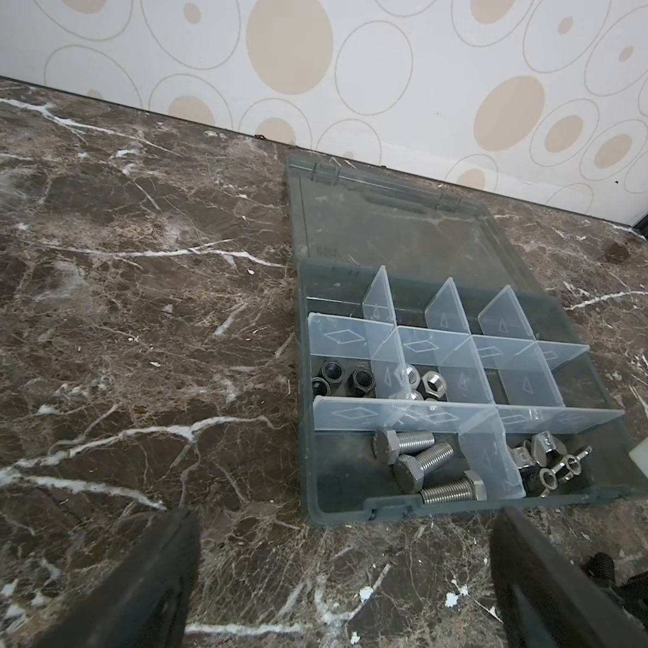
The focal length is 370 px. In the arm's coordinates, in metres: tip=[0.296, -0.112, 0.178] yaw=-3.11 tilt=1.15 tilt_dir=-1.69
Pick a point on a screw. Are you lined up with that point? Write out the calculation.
Screw: at (467, 489)
Where the gripper would land if lowered vertically: (250, 588)
Gap right in the picture ≈ 0.151 m
Gap up in the picture ≈ 0.058 m
Picture right, in the arm's axes = (cos(yaw), sin(yaw)) = (cos(-3.11), sin(-3.11)) = (-1.000, -0.032)
Picture up, in the arm's axes = (-sin(yaw), cos(yaw)) = (0.032, -1.000)
Move = gap right × picture right + gap up × picture up = 0.151 × (-1.000, -0.032) + 0.058 × (0.032, -1.000) = (-0.149, -0.063) m
New position = tip + move = (0.296, -0.112) + (-0.149, -0.063) = (0.147, -0.175) m
Distance to move = √((-0.149)² + (-0.063)²) = 0.162 m
Lined up (within 0.02 m)? 0.162 ≥ 0.02, so no
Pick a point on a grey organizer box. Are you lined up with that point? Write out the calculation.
Grey organizer box: at (348, 329)
Where the gripper would land if lowered vertically: (250, 588)
Gap right in the picture ≈ 0.049 m
Gap up in the picture ≈ 0.160 m
Picture right, in the arm's axes = (cos(yaw), sin(yaw)) = (cos(-3.11), sin(-3.11)) = (-1.000, -0.032)
Picture up, in the arm's axes = (-sin(yaw), cos(yaw)) = (0.032, -1.000)
Move = gap right × picture right + gap up × picture up = 0.049 × (-1.000, -0.032) + 0.160 × (0.032, -1.000) = (-0.044, -0.162) m
New position = tip + move = (0.296, -0.112) + (-0.044, -0.162) = (0.252, -0.274) m
Distance to move = √((-0.044)² + (-0.162)²) = 0.168 m
Lined up (within 0.02 m)? 0.168 ≥ 0.02, so no
